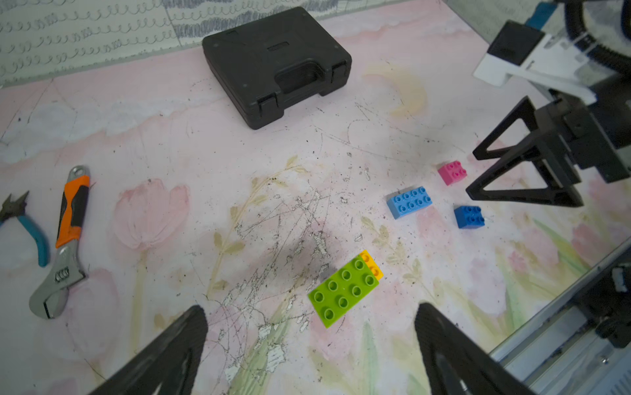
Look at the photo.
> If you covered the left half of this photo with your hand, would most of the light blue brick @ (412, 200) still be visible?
yes
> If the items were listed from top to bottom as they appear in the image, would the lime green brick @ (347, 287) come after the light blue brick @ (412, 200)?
yes
